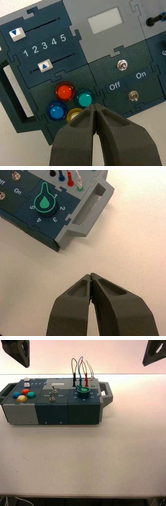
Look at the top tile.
[request] What's the distance to the top slider seen at (17, 34) from the camera position (inches)? Format: JSON
[reply] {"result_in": 8.0}
[request] will need to grip the top slider seen at (17, 34), how wide is it
Use inches. Format: JSON
[reply] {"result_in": 0.7}
